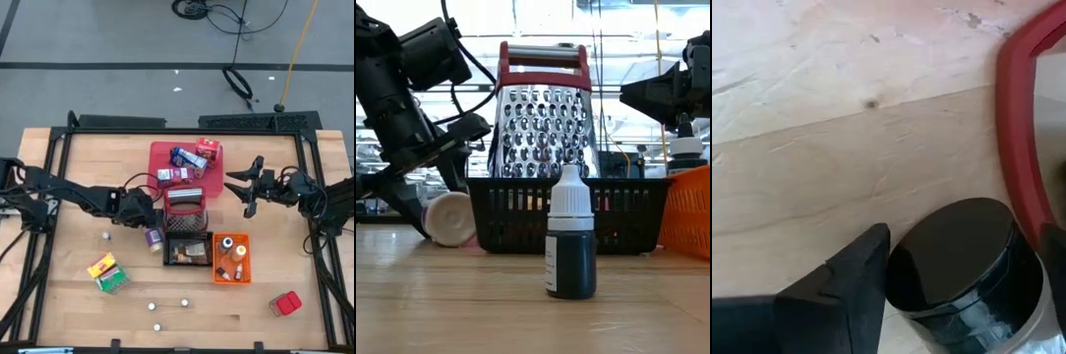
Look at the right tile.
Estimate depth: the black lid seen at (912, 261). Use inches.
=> roughly 3.7 in
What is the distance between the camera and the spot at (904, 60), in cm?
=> roughly 9.8 cm
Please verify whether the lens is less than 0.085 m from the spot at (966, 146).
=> no
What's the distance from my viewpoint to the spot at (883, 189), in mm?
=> roughly 103 mm
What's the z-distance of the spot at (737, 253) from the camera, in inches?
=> roughly 3.7 in
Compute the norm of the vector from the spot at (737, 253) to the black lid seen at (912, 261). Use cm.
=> roughly 4.8 cm
